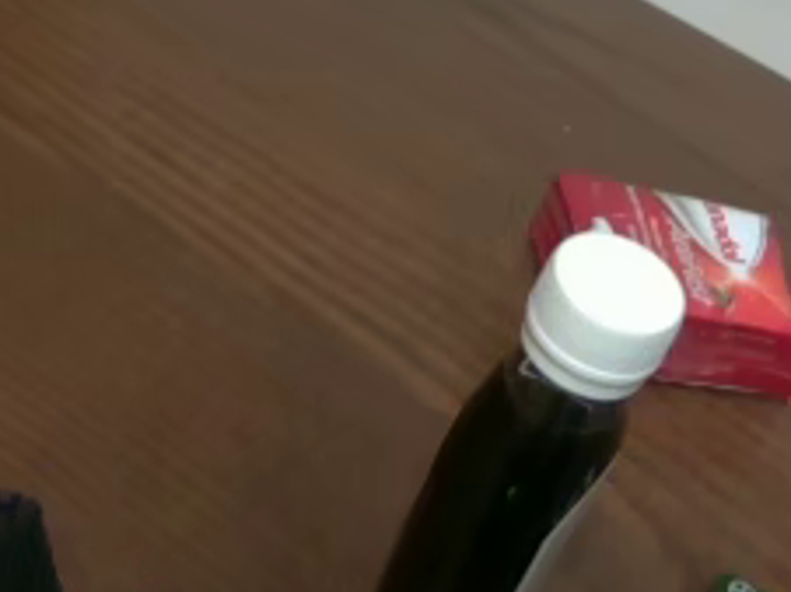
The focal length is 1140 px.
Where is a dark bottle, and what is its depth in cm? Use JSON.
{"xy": [533, 439], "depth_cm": 22.8}
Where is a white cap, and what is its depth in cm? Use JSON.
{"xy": [603, 317], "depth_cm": 21.7}
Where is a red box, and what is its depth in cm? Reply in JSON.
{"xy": [743, 348], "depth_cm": 37.6}
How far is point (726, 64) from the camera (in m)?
0.624
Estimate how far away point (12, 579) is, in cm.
8.9
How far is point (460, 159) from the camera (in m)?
0.452
